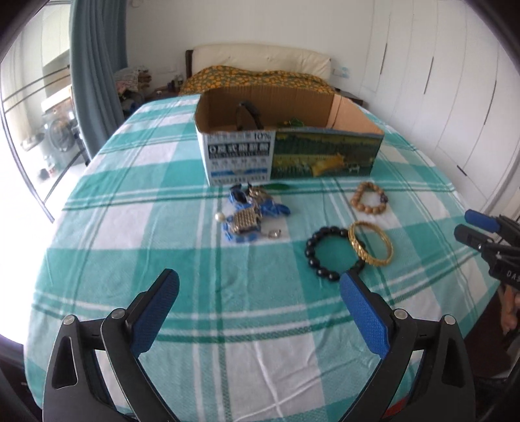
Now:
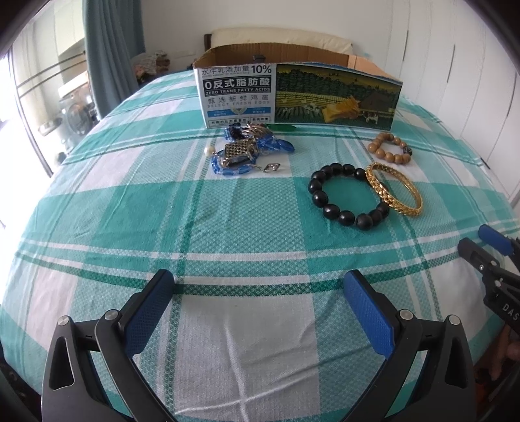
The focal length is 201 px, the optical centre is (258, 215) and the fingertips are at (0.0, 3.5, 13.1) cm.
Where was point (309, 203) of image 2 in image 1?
[306, 265]
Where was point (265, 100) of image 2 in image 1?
[263, 162]
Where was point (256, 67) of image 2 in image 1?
[257, 134]
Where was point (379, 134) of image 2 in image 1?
[360, 184]
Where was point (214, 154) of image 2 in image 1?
[224, 220]
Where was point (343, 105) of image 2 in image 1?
[330, 161]
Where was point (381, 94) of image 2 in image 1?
[364, 148]
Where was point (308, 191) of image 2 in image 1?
[304, 255]
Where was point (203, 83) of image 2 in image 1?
[208, 147]
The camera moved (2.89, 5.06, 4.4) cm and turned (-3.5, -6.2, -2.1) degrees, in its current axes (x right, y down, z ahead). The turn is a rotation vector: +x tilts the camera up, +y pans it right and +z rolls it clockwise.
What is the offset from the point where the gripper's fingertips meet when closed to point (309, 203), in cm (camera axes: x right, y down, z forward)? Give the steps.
In image 1: (306, 265)
Lens distortion: small
Without the rotation = (306, 265) rotated by (3.5, 6.2, 2.1) degrees = (327, 256)
Parallax in y = 256 − 203 = 53 px
Pixels from centre = 256 − 215 = 41 px
Depth = (focal length × move down − pixels from centre × move ahead) / parallax = (201 × 5.06 − 41 × 4.4) / 53 = (1017.06 − 180.4) / 53 = 836.66 / 53 = 15.8 cm
Right of the camera = (x − centre x) × depth / focal length = (309 − 258) × 15.8 / 201 = 4.0 cm
Down from the camera = (y − centre y) × depth / focal length = (203 − 215) × 15.8 / 201 = -0.9 cm
Offset = (right, down, depth) − fingertips = (4.0, -0.9, 15.8) − (0.0, 3.5, 13.1) = (4.0, -4.4, 2.7) cm
Would the fingertips close on that exact spot? no
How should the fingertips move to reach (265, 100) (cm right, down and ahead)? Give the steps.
In image 1: (263, 162)
Lens distortion: too large to triangulate
Depth ≈ 20.8 cm
Right of the camera ≈ 0.8 cm
Down from the camera ≈ -13.4 cm
Offset = (right, down, depth) − fingertips = (0.8, -13.4, 20.8) − (0.0, 3.5, 13.1) = (0.8, -16.9, 7.7) cm
Would the fingertips close on that exact spot? no
